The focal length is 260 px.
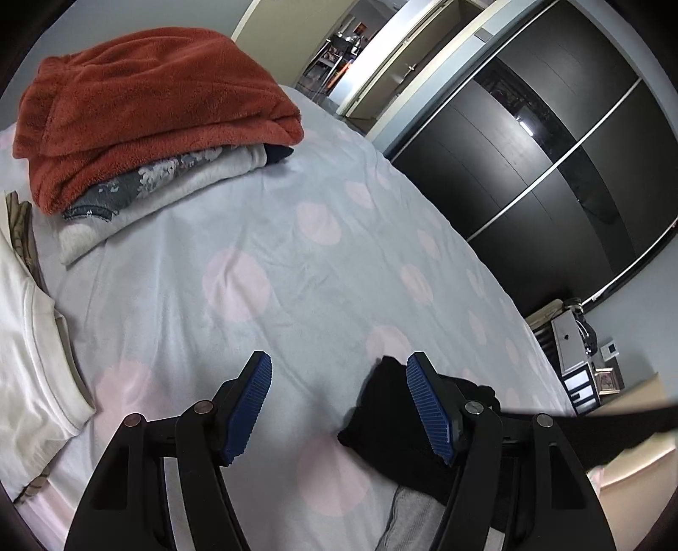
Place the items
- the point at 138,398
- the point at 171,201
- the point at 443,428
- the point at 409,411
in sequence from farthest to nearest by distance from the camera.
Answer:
1. the point at 409,411
2. the point at 171,201
3. the point at 138,398
4. the point at 443,428

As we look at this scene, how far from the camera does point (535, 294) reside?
1275 millimetres

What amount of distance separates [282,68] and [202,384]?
1.88m

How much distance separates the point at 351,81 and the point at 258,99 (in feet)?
8.42

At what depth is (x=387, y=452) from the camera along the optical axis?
0.675 ft

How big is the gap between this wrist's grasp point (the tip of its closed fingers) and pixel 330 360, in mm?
105

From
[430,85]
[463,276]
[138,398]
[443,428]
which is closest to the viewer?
[443,428]

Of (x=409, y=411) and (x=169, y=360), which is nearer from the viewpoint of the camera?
(x=169, y=360)

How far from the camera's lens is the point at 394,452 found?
8.24 inches

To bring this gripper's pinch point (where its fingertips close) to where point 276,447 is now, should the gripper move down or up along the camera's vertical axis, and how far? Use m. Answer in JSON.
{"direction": "down", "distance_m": 0.079}

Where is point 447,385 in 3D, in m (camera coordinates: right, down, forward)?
(0.039, 0.034, 0.084)

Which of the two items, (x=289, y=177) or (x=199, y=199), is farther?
(x=289, y=177)

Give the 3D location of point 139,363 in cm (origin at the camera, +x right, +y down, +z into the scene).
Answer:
(-13.7, 5.0, 13.9)

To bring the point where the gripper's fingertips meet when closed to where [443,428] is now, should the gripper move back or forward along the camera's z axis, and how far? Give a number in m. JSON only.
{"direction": "back", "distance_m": 0.064}

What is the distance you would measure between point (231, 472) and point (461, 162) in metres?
1.47

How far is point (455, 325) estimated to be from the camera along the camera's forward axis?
15.52 inches

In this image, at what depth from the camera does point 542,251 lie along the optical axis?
1.15m

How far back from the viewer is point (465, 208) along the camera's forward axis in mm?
1260

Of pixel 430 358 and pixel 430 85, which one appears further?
pixel 430 85

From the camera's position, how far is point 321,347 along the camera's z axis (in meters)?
0.23

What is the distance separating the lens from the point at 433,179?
1261mm

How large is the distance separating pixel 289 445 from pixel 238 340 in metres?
0.09

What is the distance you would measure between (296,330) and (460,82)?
1450 mm

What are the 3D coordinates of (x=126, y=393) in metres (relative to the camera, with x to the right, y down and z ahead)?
(-0.140, 0.069, 0.123)

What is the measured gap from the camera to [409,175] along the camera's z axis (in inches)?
51.89

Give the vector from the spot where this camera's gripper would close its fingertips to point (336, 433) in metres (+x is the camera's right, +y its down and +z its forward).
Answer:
(-0.001, 0.084, 0.065)

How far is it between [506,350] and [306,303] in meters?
0.48
